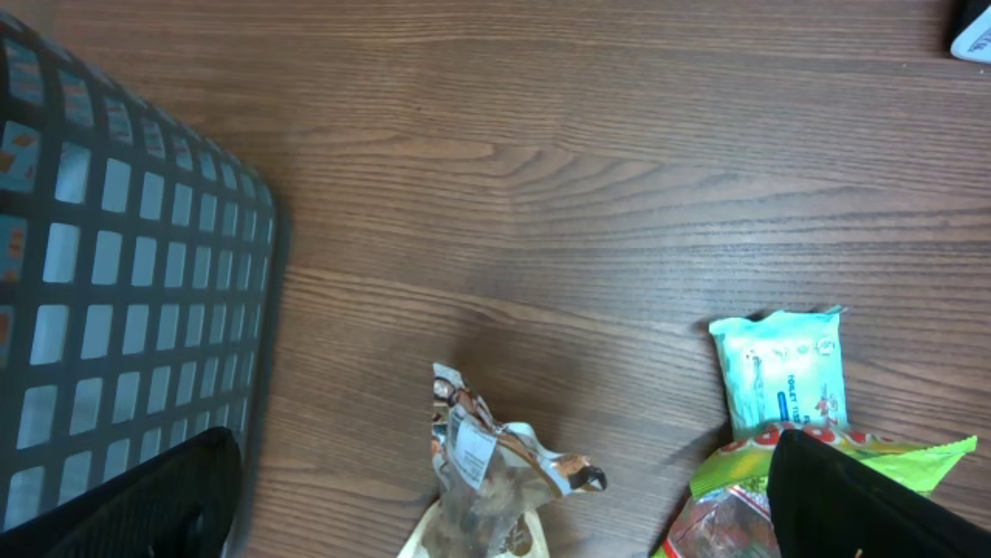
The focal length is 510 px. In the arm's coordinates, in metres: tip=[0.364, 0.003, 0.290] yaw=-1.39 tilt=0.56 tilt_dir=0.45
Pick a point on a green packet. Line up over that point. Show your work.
Green packet: at (914, 464)
Where the gripper would land: (559, 358)
Gap right in the image ~ 0.192 m
Gap up in the image ~ -0.045 m
Image right, in the arm's axes = (cos(yaw), sin(yaw)) = (cos(-1.39), sin(-1.39)) = (0.180, -0.984)
Image up, in the arm's axes = (-sin(yaw), cos(yaw)) = (0.984, 0.180)
Move = gap right * image right + gap up * image up = 0.192 * (0.180, -0.984) + (-0.045) * (0.984, 0.180) = (-0.010, -0.197) m
Goal = tip + move = (0.364, 0.003) + (-0.010, -0.197) = (0.354, -0.194) m
Length of the move = sqrt((-0.010)**2 + (-0.197)**2) = 0.197 m
Lined up already (within 0.02 m)? 0.197 >= 0.02, so no
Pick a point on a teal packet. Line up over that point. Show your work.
Teal packet: at (779, 351)
Where the gripper would land: (559, 358)
Gap right in the image ~ 0.144 m
Gap up in the image ~ 0.010 m
Image right, in the arm's axes = (cos(yaw), sin(yaw)) = (cos(-1.39), sin(-1.39)) = (0.180, -0.984)
Image up, in the arm's axes = (-sin(yaw), cos(yaw)) = (0.984, 0.180)
Move = gap right * image right + gap up * image up = 0.144 * (0.180, -0.984) + 0.010 * (0.984, 0.180) = (0.036, -0.140) m
Goal = tip + move = (0.364, 0.003) + (0.036, -0.140) = (0.400, -0.137) m
Length of the move = sqrt(0.036**2 + (-0.140)**2) = 0.145 m
Lined up already (within 0.02 m)? 0.145 >= 0.02, so no
